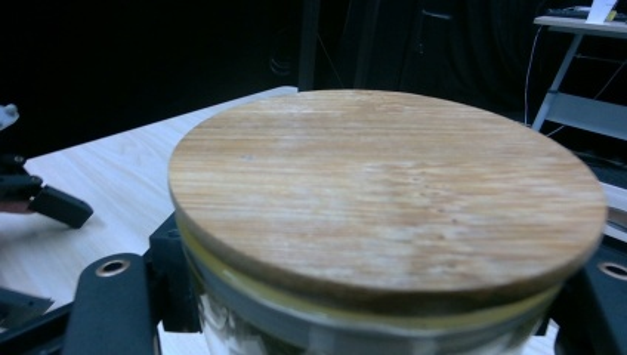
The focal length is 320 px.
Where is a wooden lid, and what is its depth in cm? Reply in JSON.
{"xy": [386, 201], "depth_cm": 6.3}
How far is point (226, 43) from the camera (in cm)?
141.9
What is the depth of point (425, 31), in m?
1.533
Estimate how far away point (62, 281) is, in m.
0.231
